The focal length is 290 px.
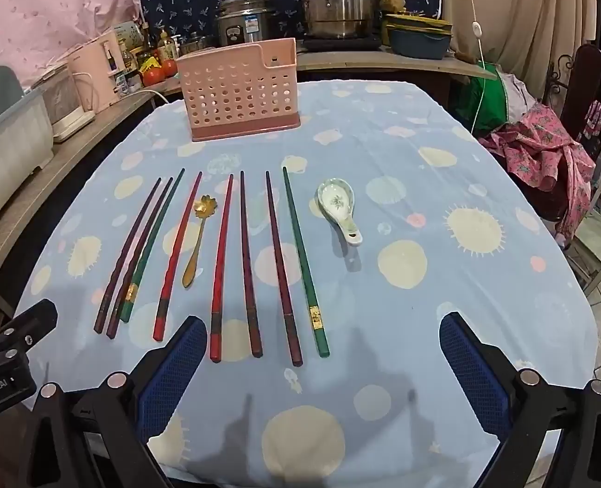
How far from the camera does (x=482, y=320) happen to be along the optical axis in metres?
0.189

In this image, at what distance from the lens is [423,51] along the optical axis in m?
0.712

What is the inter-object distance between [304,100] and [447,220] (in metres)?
0.394

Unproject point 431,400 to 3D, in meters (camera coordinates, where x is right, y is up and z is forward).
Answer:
(0.084, -0.105, 0.156)

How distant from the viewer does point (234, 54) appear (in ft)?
1.126

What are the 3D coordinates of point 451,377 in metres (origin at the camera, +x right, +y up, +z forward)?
(0.103, -0.094, 0.164)

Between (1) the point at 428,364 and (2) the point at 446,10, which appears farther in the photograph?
(2) the point at 446,10

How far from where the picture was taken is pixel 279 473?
0.448 feet

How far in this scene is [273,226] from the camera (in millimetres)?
283

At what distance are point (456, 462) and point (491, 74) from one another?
3.294ft

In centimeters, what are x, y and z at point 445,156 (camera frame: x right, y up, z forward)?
(19.6, 12.0, 34.4)

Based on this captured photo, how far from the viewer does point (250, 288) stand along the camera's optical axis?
9.27 inches

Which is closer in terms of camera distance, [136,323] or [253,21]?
[136,323]

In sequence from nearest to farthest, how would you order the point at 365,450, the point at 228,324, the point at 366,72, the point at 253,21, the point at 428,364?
the point at 365,450 < the point at 428,364 < the point at 228,324 < the point at 366,72 < the point at 253,21

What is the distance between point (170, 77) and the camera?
91.7 centimetres

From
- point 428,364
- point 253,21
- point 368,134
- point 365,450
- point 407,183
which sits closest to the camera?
point 365,450

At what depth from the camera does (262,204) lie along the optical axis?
0.309m

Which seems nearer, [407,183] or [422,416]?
[422,416]

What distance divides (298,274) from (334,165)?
164 mm

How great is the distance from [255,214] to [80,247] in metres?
0.247

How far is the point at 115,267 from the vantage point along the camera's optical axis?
0.880 ft

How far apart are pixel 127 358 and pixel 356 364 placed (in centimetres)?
18.7

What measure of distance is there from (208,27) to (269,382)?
59.98 inches
